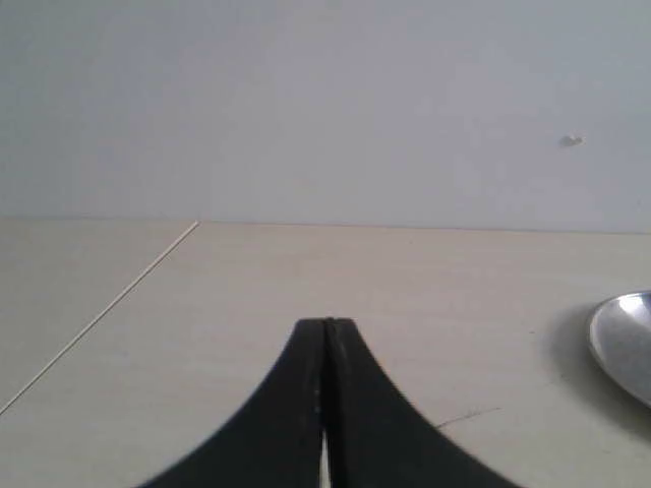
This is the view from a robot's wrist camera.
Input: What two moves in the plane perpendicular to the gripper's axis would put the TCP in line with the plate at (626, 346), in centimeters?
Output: Right: 26.1 centimetres, then down: 18.5 centimetres
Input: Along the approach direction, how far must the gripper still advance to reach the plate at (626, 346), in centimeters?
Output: 27.4 centimetres
